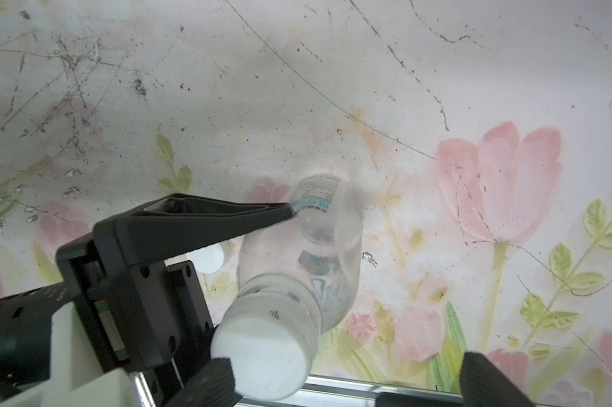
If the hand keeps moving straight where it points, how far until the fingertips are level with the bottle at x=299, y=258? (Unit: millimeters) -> 58 millimeters
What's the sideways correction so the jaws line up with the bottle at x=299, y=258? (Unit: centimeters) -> 2.3 centimeters left
